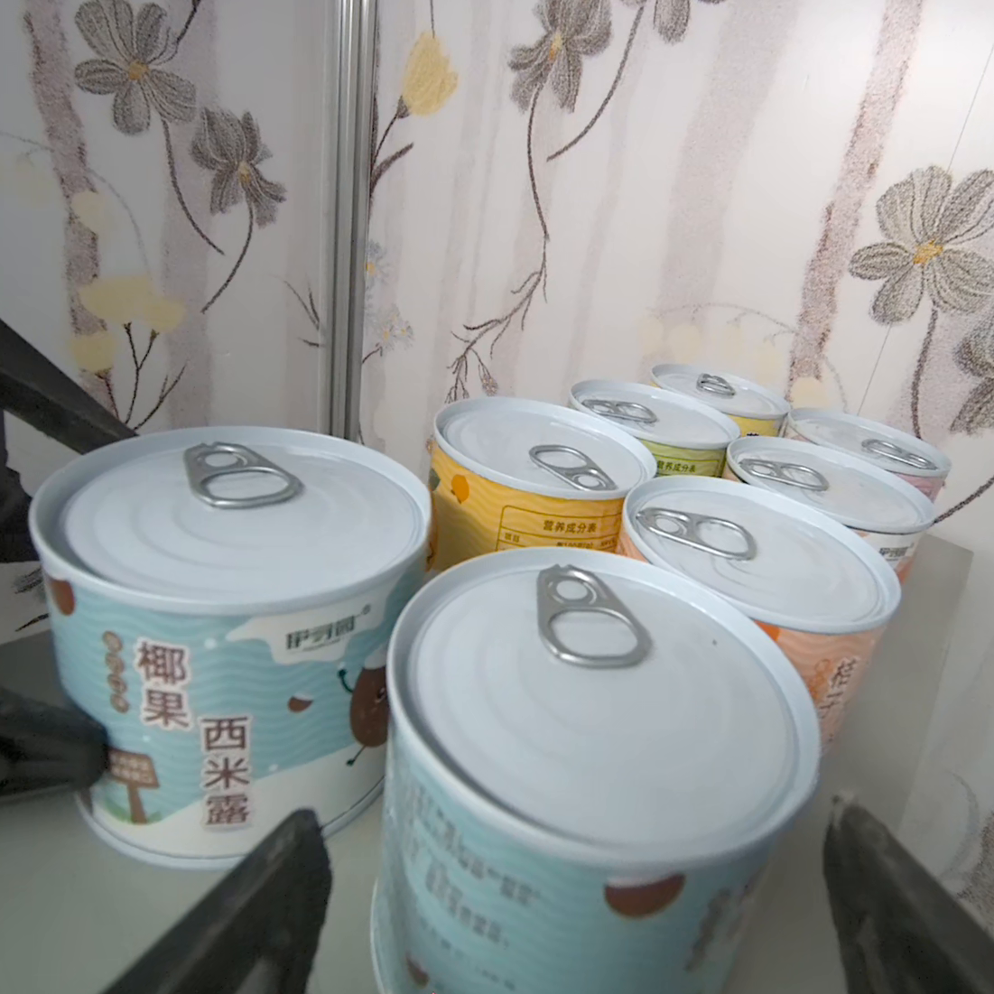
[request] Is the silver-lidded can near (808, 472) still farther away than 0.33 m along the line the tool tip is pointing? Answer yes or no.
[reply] no
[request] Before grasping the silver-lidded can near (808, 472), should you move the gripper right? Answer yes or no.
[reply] yes
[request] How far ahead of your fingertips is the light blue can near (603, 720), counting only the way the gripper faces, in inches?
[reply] 0.5 in
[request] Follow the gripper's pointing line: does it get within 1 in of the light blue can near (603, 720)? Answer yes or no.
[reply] yes
